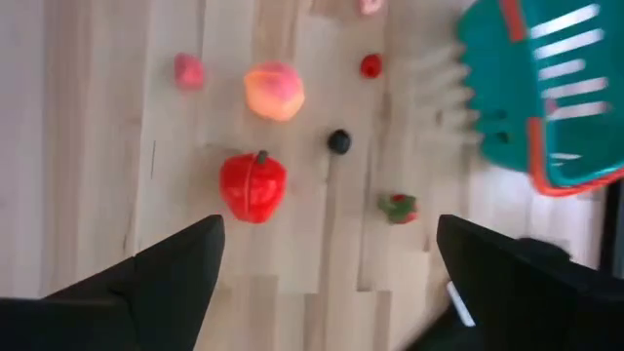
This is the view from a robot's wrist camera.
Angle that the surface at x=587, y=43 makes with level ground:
82 degrees
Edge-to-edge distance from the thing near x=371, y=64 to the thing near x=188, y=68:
15 centimetres
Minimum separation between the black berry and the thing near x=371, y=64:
6 centimetres
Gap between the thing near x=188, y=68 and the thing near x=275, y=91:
4 centimetres
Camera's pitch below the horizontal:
74 degrees
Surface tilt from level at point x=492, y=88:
77 degrees
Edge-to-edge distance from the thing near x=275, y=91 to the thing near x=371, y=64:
8 centimetres
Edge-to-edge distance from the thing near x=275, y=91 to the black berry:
4 centimetres
